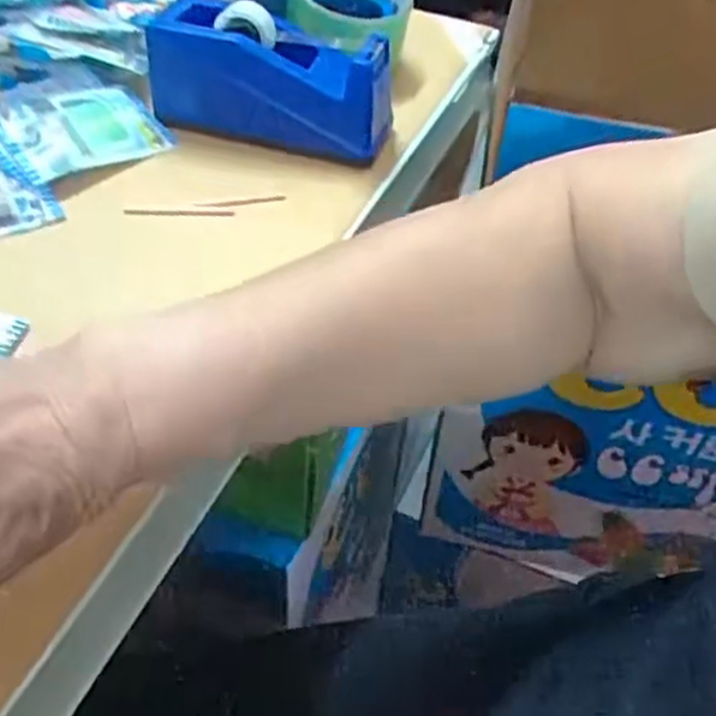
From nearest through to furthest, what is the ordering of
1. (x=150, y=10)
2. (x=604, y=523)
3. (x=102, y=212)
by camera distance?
1. (x=102, y=212)
2. (x=150, y=10)
3. (x=604, y=523)

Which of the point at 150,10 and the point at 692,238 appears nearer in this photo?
the point at 692,238

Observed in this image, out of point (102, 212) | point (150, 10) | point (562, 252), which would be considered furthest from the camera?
point (150, 10)

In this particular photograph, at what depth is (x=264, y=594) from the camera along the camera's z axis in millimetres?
611

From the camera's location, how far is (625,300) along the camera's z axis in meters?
0.335

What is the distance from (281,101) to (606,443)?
0.371 metres

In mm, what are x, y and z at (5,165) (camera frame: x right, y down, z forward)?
(-201, -110, 468)

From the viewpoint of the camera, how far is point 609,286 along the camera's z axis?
33.4cm

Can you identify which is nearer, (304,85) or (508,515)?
(304,85)

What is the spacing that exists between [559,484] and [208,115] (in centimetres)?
42.0

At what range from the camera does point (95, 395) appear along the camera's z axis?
0.271 m

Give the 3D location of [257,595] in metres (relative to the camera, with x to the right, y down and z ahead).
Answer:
(-0.074, 0.176, 0.609)

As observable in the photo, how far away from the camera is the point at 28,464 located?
0.809ft

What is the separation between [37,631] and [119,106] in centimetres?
32.7

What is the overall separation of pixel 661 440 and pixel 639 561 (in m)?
0.159

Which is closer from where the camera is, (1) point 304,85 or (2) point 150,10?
(1) point 304,85

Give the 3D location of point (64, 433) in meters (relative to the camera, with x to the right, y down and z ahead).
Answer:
(-0.094, 0.024, 0.263)

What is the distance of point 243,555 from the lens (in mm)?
616

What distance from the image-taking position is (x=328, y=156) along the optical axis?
1.734ft

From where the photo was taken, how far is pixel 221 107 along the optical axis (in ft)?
1.695

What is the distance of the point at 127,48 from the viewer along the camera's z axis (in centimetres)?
55.9

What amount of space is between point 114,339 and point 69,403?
1.26 inches

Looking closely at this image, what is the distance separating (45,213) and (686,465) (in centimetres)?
50.8
